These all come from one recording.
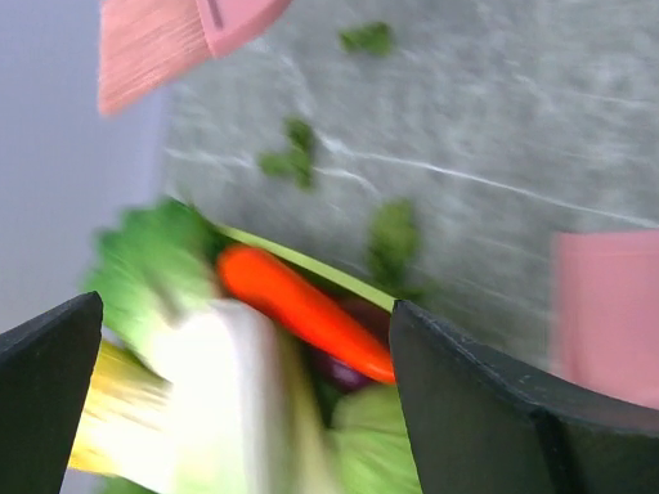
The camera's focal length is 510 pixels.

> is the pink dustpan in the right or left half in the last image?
Right
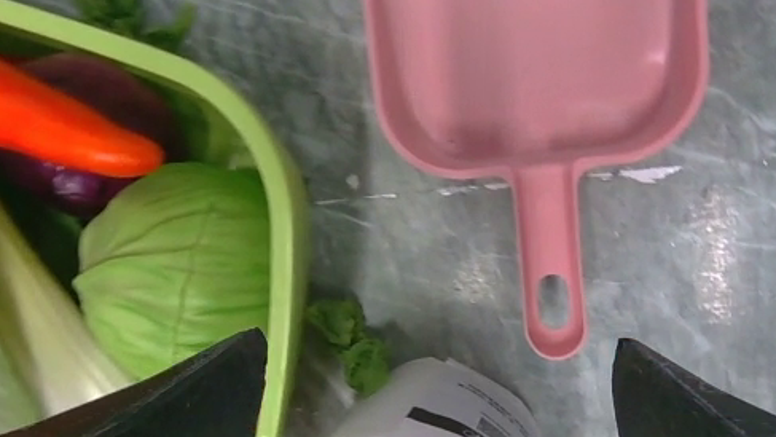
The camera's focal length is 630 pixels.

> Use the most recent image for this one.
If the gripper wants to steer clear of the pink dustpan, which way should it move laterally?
Left
